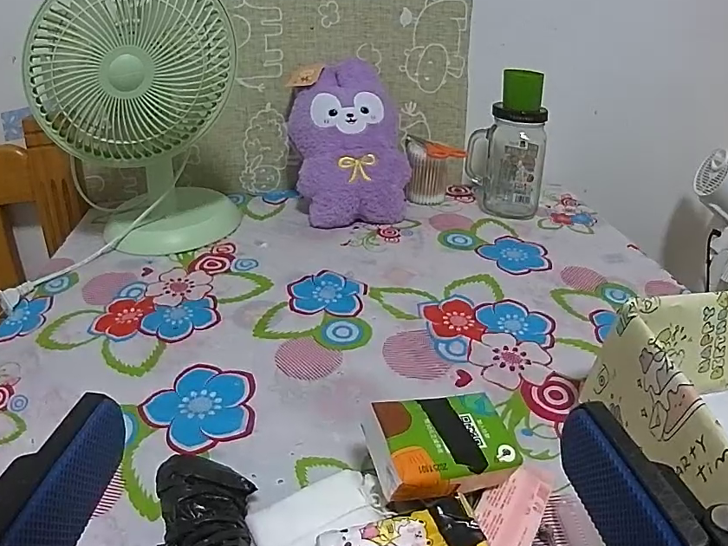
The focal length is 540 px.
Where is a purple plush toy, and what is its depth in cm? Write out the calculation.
Position in the image: (347, 151)
Edge pixels: (297, 153), (401, 136)
Size in the image = sqrt((401 - 297)^2 + (153 - 136)^2) = 105 px
Physical size ≈ 13.1 cm
Depth = focal length * physical size / size in the image = 540 * 13.1 / 105 = 67.4 cm
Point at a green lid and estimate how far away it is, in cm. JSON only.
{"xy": [523, 91], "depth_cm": 60.5}
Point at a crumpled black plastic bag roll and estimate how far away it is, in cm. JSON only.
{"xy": [203, 542], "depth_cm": 22.7}
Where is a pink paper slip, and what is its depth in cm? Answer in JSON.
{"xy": [510, 517], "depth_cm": 25.3}
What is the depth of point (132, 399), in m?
0.361
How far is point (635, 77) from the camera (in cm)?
74.8
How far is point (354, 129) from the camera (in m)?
0.628
